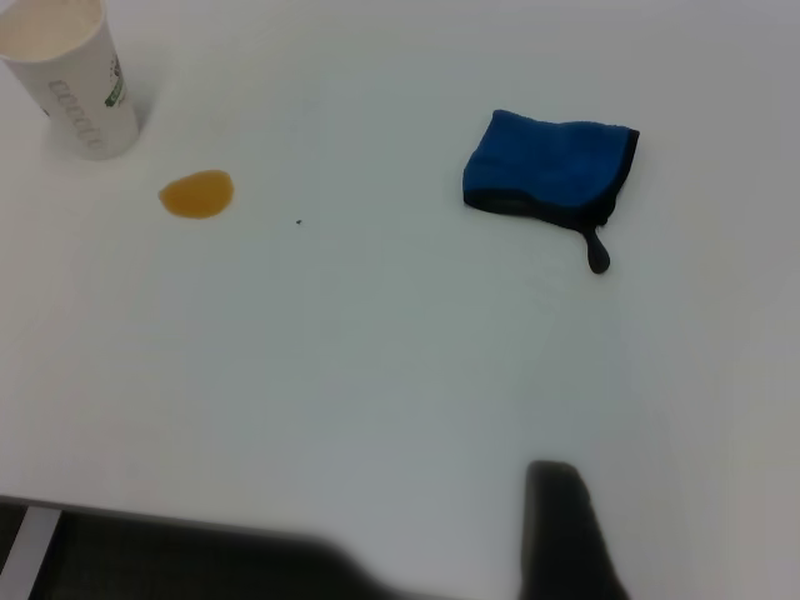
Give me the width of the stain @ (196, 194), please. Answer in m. 0.06
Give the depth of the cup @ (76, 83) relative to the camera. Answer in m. 0.56
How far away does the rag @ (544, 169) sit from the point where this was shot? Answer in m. 0.60
